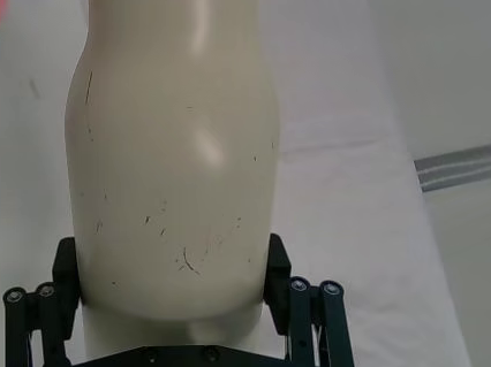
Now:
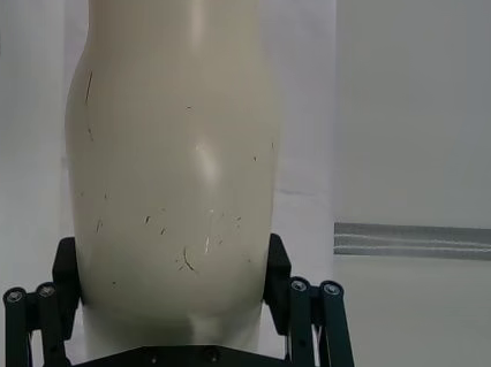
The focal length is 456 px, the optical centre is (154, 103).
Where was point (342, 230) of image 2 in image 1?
[429, 164]
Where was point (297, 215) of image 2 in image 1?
[369, 165]
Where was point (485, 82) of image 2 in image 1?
out of view
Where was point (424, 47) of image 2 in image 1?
out of view
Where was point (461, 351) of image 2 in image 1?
out of view
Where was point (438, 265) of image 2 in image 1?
out of view
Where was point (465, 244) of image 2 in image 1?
out of view
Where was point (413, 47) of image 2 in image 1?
out of view
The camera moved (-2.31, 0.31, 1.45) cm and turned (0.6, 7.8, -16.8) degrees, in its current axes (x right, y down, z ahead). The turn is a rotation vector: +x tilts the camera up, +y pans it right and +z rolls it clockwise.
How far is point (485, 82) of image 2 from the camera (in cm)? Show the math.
In image 1: out of view, so can't triangulate
Estimated depth ≈ 68.6 cm
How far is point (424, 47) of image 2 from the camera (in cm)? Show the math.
In image 1: out of view, so can't triangulate
Estimated depth ≈ 68.8 cm
